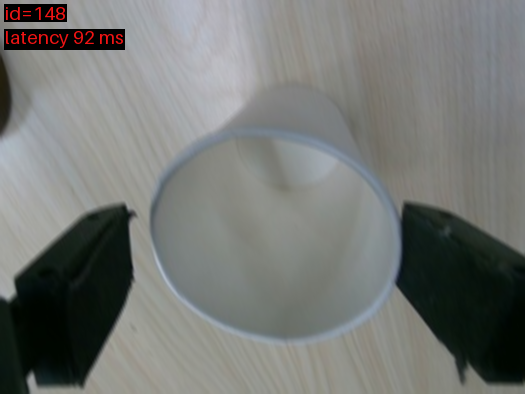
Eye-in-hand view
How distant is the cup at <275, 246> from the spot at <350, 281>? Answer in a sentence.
In the real scene, the spot at <350, 281> and the cup at <275, 246> are separated by 0.044 m, point to point.
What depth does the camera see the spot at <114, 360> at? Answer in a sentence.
The spot at <114, 360> has a depth from the camera of 0.309 m.
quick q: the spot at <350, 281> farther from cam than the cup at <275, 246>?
No
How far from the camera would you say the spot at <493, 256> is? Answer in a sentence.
Seen from the camera, the spot at <493, 256> lies at a depth of 0.068 m.
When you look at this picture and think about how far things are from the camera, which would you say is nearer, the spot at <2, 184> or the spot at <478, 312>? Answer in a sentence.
Between the spot at <2, 184> and the spot at <478, 312>, the one closer to the camera is the spot at <478, 312>.
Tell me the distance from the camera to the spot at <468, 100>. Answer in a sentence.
The depth of the spot at <468, 100> is 0.159 m.
